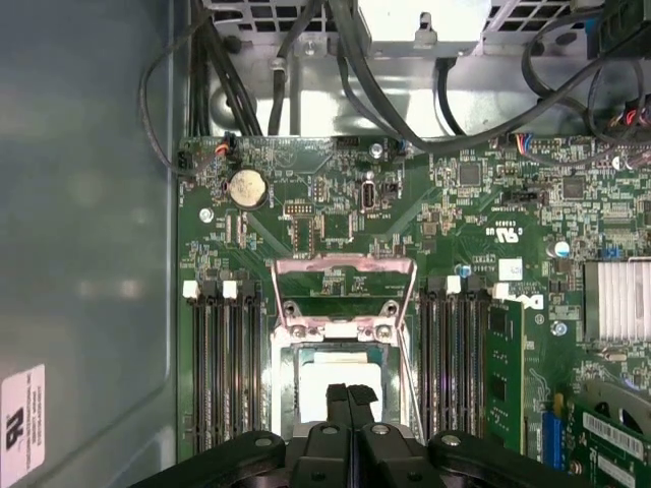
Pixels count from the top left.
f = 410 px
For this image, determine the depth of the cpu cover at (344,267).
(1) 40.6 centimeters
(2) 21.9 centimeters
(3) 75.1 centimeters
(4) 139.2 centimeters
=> 2
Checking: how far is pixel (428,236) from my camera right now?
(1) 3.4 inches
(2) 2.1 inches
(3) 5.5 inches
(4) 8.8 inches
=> 4
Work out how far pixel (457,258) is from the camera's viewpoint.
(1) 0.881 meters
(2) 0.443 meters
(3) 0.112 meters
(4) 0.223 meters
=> 4
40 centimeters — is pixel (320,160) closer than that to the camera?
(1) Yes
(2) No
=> 1
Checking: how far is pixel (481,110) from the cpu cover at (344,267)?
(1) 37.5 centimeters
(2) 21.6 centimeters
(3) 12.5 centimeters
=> 3
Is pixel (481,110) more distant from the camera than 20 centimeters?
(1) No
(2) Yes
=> 2
